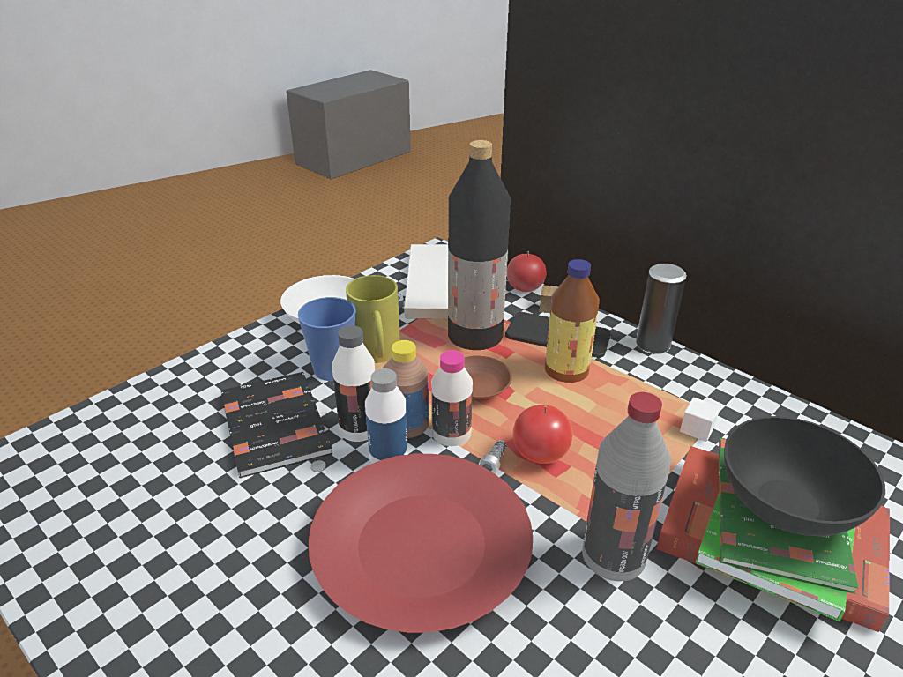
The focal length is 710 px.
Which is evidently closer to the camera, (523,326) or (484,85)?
(523,326)

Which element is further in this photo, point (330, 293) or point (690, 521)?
point (330, 293)

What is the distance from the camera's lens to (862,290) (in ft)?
3.57

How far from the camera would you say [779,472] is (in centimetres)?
80.5

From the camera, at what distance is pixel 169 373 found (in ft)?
3.45

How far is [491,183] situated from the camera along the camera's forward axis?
3.178 ft

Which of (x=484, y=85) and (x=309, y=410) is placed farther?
(x=484, y=85)

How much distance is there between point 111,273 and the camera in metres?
2.82

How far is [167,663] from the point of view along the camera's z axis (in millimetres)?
679

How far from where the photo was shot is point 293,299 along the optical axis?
46.24 inches

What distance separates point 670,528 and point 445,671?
0.943 ft

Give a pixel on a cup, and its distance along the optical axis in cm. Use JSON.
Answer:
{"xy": [324, 337], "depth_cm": 98.0}

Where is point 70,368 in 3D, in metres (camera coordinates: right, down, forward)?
(-1.232, 0.099, 2.308)

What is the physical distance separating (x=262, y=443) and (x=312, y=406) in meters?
0.09

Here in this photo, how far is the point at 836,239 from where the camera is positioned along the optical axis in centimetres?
108.5

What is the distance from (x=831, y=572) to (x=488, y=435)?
1.366 feet

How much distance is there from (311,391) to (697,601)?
0.57 m

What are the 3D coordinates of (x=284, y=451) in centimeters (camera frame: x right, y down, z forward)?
(-21.1, 14.3, 90.0)

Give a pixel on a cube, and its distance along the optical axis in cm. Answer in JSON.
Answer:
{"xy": [699, 419], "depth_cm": 92.3}
